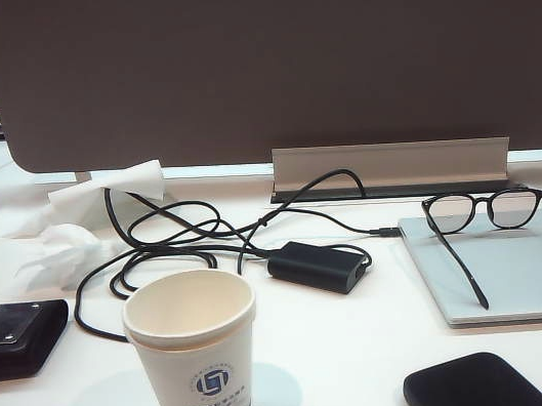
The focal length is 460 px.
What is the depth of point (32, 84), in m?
0.693
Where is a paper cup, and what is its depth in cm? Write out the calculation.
Pixel: (196, 354)
Endpoints: (140, 359), (251, 359)
Size in the image = 251 - 140 = 111 px
Physical size ≈ 6.2 cm
Distance from the camera = focal length · physical size / size in the image = 460 · 6.2 / 111 = 25.7 cm
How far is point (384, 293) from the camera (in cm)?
44.5
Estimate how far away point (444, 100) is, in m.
0.729
